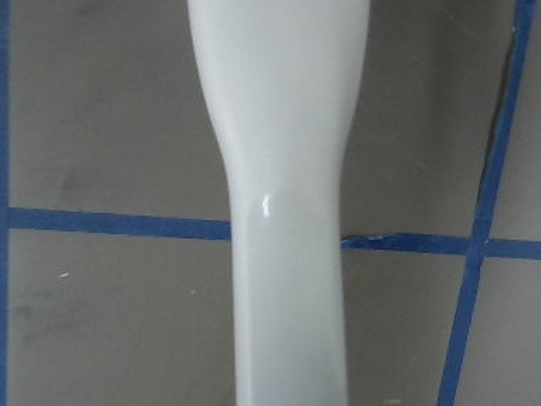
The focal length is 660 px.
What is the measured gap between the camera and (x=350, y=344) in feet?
1.13

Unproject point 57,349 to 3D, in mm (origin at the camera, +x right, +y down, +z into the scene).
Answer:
(-107, 74, 323)

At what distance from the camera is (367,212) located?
0.33 m

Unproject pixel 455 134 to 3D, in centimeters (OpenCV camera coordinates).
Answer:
(8.9, -3.3, 32.4)

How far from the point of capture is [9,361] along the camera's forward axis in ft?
1.05

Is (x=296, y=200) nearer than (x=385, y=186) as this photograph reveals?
Yes

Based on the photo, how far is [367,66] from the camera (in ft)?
1.02

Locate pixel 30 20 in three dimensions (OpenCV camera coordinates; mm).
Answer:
(-104, -79, 286)

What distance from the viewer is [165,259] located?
320 mm

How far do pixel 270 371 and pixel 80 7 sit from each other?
20.9 cm

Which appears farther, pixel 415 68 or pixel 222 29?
pixel 415 68

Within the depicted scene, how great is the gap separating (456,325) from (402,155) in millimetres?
99

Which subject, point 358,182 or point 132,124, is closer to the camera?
point 132,124

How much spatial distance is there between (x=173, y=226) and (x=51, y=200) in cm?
5.8

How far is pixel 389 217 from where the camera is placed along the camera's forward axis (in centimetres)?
33.1

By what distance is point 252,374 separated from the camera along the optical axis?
0.14 m

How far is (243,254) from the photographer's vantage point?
5.82 inches

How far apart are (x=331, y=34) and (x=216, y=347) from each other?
21.8 cm

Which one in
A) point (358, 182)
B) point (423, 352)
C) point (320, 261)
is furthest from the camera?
point (423, 352)

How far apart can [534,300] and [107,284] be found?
22.5cm

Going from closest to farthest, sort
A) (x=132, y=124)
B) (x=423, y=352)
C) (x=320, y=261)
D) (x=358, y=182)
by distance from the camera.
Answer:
(x=320, y=261)
(x=132, y=124)
(x=358, y=182)
(x=423, y=352)

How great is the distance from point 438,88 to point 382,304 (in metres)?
0.11

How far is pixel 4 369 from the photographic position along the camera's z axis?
1.054 feet
